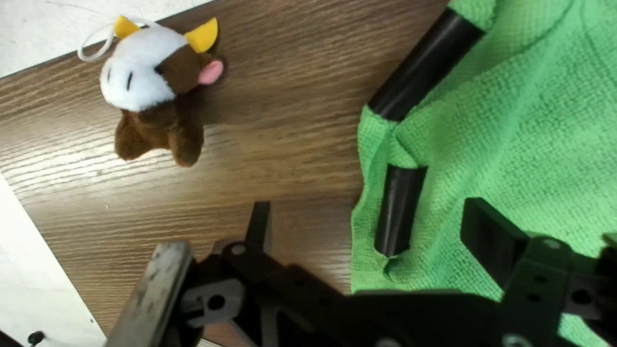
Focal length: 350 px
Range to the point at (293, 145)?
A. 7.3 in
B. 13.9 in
A
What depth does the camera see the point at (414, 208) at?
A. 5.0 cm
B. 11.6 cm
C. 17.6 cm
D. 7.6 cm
C
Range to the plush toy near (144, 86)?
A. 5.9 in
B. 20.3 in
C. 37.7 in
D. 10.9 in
A
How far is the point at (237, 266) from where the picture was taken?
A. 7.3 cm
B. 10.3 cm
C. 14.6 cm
B
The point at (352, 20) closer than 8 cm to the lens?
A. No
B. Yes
A
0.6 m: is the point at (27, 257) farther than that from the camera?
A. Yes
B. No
A
